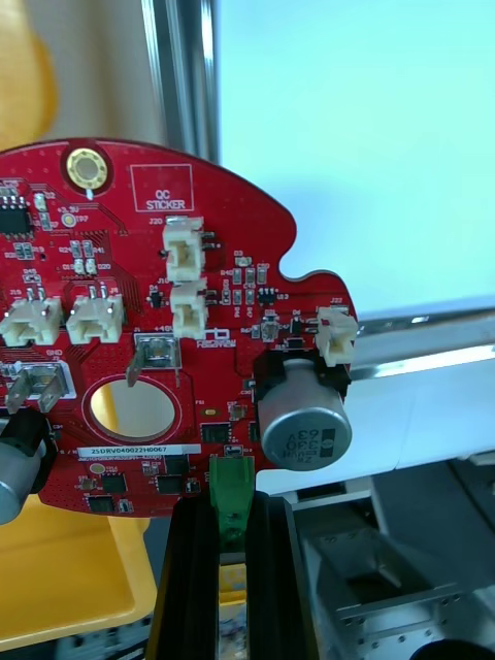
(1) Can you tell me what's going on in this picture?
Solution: A gripper with a green tip is at the lower edge of a red circuit board fitted with white connectors and silver cylindrical capacitors, with a bright white panel, metal framing and something yellow behind it.
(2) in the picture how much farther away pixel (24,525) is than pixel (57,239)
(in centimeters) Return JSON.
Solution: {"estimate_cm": 23.6}
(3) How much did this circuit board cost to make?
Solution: The photo can't show that.
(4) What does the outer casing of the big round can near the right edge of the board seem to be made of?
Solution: It seems to be made of silvery metal, probably aluminium.
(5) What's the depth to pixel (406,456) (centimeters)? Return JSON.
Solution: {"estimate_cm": 36.6}
